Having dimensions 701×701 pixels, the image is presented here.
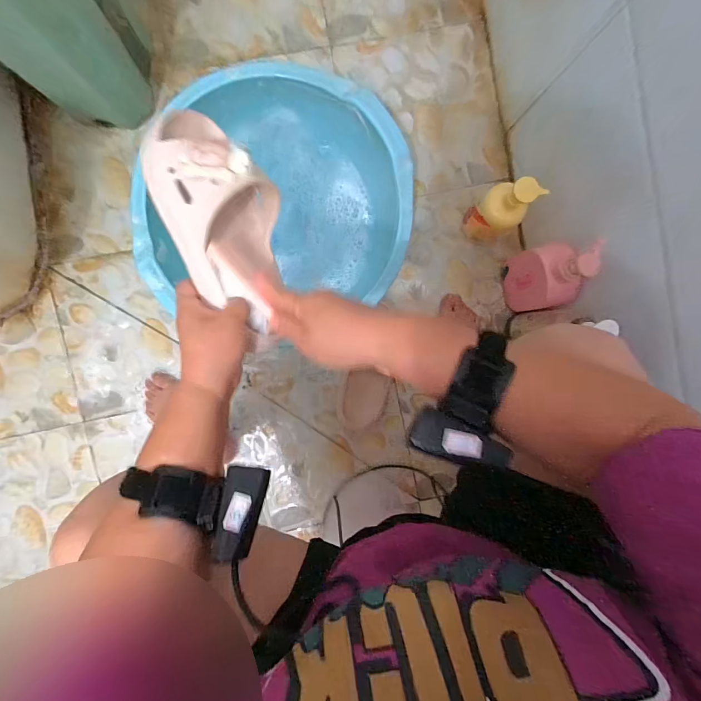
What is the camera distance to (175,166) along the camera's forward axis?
0.33 m

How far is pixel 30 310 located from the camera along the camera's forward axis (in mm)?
677

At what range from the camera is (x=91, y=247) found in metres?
0.69

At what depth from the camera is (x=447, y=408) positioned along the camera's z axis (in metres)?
0.27

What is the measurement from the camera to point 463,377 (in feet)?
0.86

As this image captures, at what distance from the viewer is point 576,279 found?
555mm

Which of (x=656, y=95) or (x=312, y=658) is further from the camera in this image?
(x=656, y=95)

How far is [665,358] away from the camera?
0.48 m

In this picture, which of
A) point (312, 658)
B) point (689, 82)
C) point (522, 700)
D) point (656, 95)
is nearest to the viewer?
point (522, 700)

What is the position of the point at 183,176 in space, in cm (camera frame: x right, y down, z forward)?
(-15.1, -15.8, 32.8)

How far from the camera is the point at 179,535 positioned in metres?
0.26

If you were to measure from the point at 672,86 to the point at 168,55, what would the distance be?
78.5 cm

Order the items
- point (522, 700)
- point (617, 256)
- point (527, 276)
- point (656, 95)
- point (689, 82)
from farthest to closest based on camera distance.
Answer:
point (527, 276) → point (617, 256) → point (656, 95) → point (689, 82) → point (522, 700)

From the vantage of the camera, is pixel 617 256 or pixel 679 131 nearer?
pixel 679 131

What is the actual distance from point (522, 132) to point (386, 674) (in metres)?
0.80

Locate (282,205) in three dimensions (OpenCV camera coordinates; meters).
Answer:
(-0.122, -0.262, 0.657)

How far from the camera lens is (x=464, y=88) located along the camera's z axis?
709 mm

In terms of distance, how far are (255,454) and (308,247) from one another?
16.22 inches

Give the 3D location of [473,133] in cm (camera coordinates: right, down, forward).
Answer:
(24.6, -43.5, 72.8)

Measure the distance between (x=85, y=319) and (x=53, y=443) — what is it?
0.25 metres

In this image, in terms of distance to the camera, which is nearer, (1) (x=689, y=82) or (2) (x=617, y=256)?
(1) (x=689, y=82)

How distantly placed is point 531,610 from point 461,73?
2.819 ft

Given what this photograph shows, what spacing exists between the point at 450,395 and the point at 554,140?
56.9 cm
